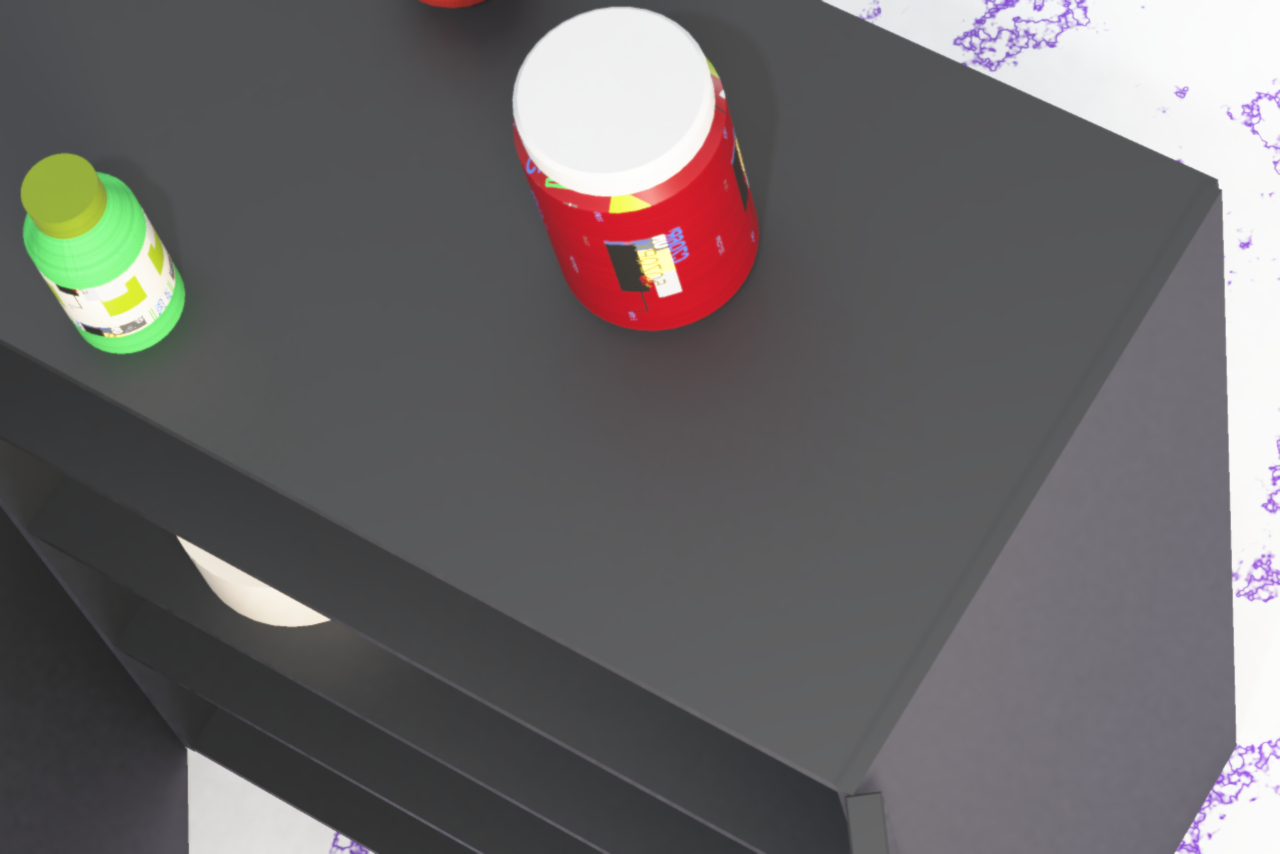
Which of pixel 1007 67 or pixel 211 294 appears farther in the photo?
pixel 1007 67

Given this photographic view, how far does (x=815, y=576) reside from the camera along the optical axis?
1392 millimetres

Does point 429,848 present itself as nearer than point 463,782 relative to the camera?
No

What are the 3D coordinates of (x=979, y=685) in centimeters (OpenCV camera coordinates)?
(13.2, 10.1, 144.5)

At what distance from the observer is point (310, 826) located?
6.751 feet

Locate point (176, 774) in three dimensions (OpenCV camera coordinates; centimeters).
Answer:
(-25.6, 19.2, 205.3)

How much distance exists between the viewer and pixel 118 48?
1.540 meters

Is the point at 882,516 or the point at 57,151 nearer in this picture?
the point at 882,516

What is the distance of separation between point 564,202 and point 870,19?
2.934 ft

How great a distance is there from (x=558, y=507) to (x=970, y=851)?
26.3 cm

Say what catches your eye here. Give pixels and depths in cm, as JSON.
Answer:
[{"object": "jar", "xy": [635, 168], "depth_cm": 133.6}]

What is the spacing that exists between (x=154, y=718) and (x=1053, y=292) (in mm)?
759

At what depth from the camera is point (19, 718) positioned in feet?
5.795

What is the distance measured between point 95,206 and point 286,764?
720mm

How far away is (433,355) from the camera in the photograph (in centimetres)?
145.6

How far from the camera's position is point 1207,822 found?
1.980m

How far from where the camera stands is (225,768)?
2080mm

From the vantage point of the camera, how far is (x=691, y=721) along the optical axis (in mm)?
1542
